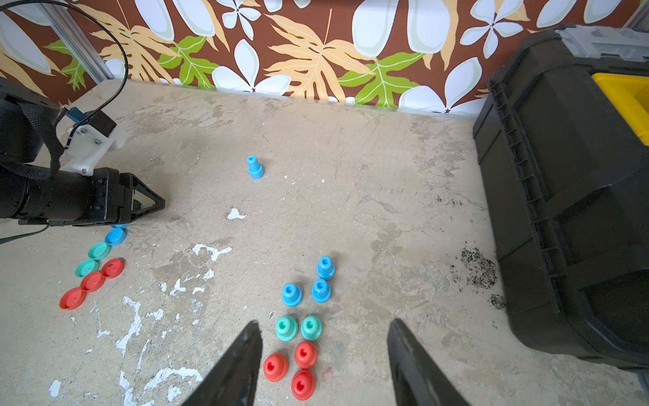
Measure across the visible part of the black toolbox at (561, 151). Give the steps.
Real span ≈ 37.7 cm
Edge pixels: (561, 35), (561, 353)
Apparent span = 353 − 35 = 318 px
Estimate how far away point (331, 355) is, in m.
0.275
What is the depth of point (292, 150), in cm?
47.2
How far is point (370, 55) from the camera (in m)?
0.499
